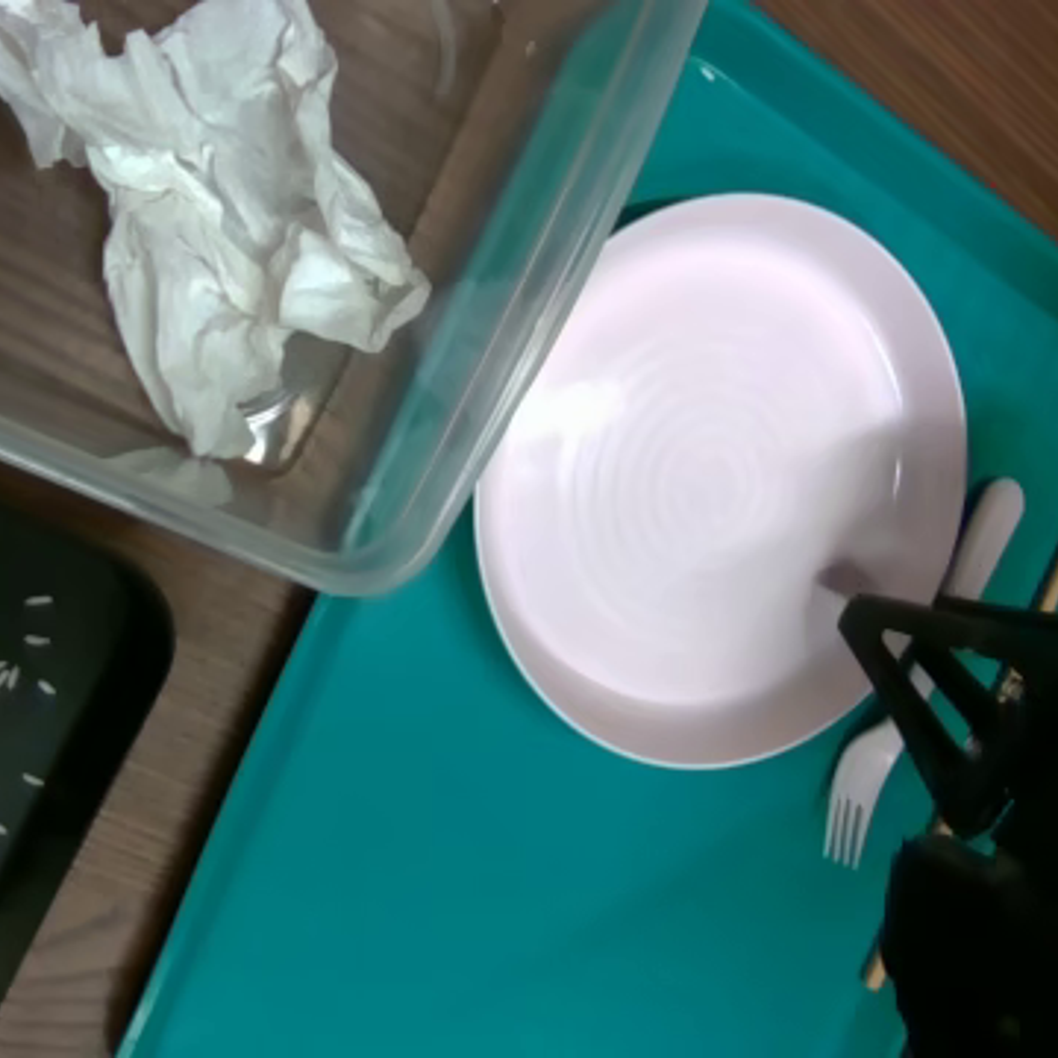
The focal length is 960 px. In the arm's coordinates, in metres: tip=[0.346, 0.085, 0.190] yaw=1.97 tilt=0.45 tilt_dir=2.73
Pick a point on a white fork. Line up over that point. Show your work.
White fork: at (874, 750)
Where the gripper would land: (210, 547)
Error right in the picture ≈ 0.244 m
Error up in the picture ≈ -0.088 m
Picture right, in the arm's axes = (cos(yaw), sin(yaw)) = (cos(1.97), sin(1.97)) = (-0.389, 0.921)
Picture up, in the arm's axes = (-sin(yaw), cos(yaw)) = (-0.921, -0.389)
Move = error right × picture right + error up × picture up = 0.244 × (-0.389, 0.921) + (-0.088) × (-0.921, -0.389) = (-0.014, 0.259) m
New position = tip + move = (0.346, 0.085) + (-0.014, 0.259) = (0.332, 0.344) m
Length of the move = √((-0.014)² + 0.259²) = 0.259 m
Lined up before the move (within 0.02 m)? 0.259 ≥ 0.02, so no
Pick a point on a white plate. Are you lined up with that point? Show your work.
White plate: at (730, 471)
Where the gripper would land: (210, 547)
Error right in the picture ≈ 0.174 m
Error up in the picture ≈ 0.020 m
Picture right, in the arm's axes = (cos(yaw), sin(yaw)) = (cos(1.97), sin(1.97)) = (-0.389, 0.921)
Picture up, in the arm's axes = (-sin(yaw), cos(yaw)) = (-0.921, -0.389)
Move = error right × picture right + error up × picture up = 0.174 × (-0.389, 0.921) + 0.020 × (-0.921, -0.389) = (-0.086, 0.152) m
New position = tip + move = (0.346, 0.085) + (-0.086, 0.152) = (0.260, 0.237) m
Length of the move = √((-0.086)² + 0.152²) = 0.175 m
Lined up (within 0.02 m)? 0.175 ≥ 0.02, so no
